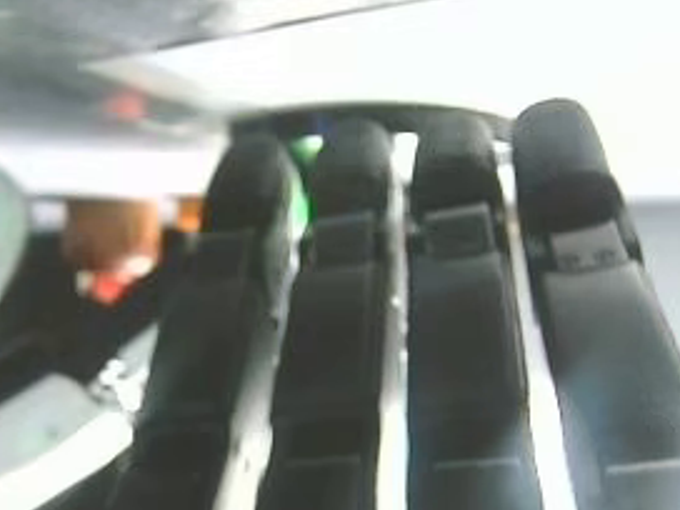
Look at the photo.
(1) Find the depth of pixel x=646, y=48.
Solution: 21.3 cm
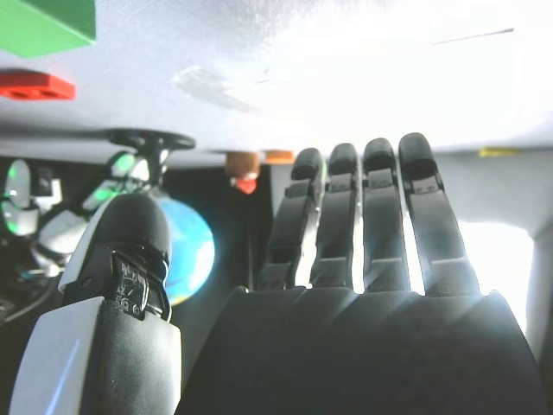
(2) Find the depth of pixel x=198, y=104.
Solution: 23.0 cm
